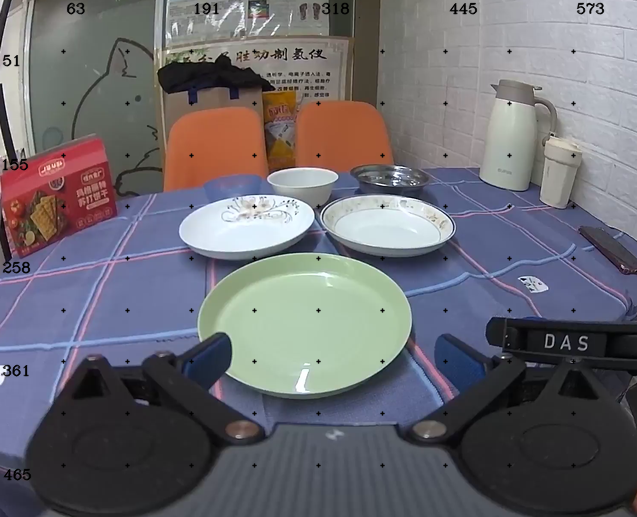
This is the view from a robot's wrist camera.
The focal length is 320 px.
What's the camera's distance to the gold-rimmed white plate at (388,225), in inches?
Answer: The camera is 17.5 inches from the gold-rimmed white plate at (388,225).
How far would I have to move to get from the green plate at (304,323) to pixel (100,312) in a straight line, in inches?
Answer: Best guess: 8.7 inches.
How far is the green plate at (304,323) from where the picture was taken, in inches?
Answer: It's about 10.8 inches away.
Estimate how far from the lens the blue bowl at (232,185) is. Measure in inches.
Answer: Its depth is about 19.8 inches.
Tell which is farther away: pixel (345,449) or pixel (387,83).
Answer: That's pixel (387,83).
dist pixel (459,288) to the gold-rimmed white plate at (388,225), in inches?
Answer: Best guess: 6.4 inches.
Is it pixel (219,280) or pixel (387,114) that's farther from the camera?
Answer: Looks like pixel (387,114).
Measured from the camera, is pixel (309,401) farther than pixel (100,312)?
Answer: Nope.
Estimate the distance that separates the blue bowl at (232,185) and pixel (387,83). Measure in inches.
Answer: Around 46.9 inches, point to point.
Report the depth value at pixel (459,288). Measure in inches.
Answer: 12.2 inches or so.
